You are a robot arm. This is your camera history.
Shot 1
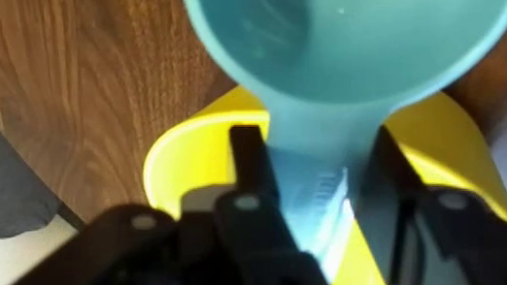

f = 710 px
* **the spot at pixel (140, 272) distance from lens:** 4.4 in
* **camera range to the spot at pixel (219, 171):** 13.9 in
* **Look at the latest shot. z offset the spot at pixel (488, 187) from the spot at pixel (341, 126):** 4.6 in
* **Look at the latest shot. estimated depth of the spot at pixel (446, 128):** 11.4 in
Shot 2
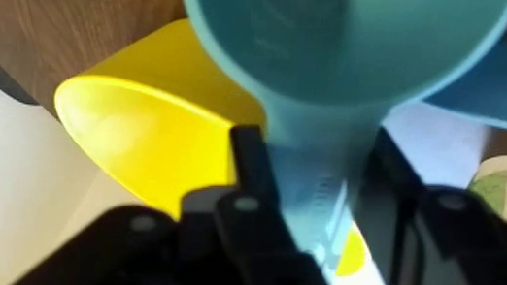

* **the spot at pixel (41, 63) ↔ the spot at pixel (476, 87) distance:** 15.5 in
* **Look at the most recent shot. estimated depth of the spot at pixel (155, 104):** 15.3 in
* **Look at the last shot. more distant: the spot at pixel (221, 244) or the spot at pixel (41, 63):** The spot at pixel (41, 63)
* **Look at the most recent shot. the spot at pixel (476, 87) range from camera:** 7.9 in
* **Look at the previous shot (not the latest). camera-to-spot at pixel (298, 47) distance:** 6.1 in
